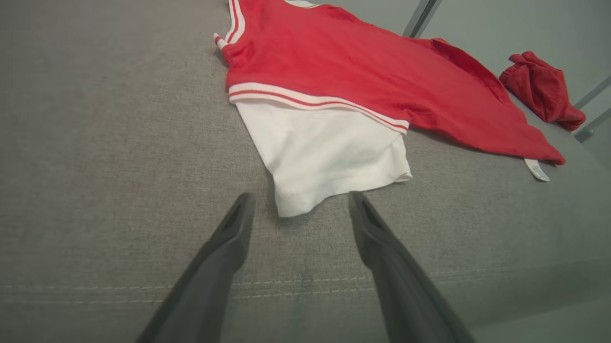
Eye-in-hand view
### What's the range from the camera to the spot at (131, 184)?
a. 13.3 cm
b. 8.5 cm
a

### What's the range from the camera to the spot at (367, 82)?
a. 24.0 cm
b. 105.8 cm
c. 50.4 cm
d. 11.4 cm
a

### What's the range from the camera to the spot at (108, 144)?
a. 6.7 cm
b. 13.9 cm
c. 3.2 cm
b

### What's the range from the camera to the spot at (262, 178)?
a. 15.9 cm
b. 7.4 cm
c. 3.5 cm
a

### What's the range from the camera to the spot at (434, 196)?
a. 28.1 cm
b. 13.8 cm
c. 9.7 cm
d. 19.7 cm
d

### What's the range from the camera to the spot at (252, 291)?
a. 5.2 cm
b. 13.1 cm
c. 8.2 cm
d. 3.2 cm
b

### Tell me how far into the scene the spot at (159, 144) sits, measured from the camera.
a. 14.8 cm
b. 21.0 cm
a

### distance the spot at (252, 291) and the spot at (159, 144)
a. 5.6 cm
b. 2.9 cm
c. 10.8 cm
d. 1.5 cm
c

